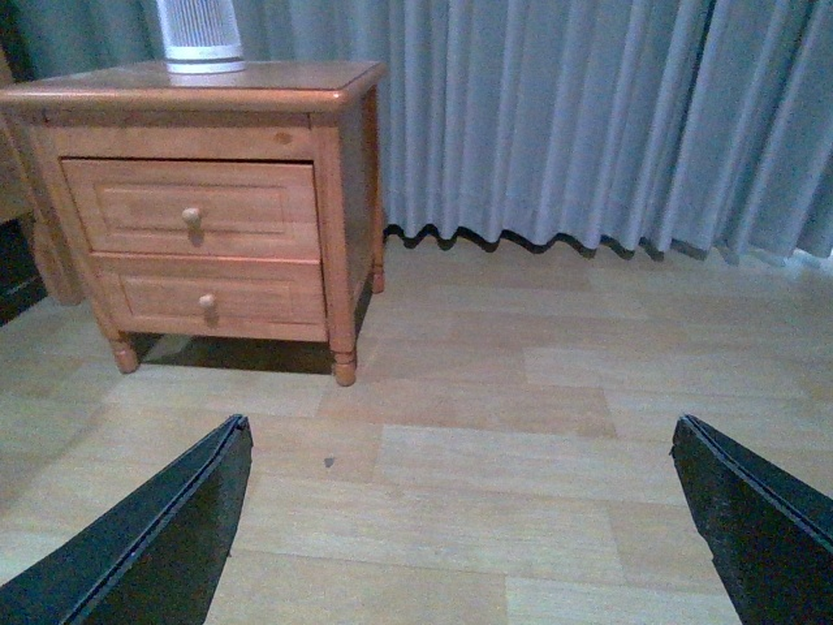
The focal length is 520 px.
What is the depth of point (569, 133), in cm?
115.9
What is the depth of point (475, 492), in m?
0.742
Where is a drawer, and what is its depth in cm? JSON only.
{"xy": [143, 207], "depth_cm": 78.2}
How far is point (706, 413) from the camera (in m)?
0.886
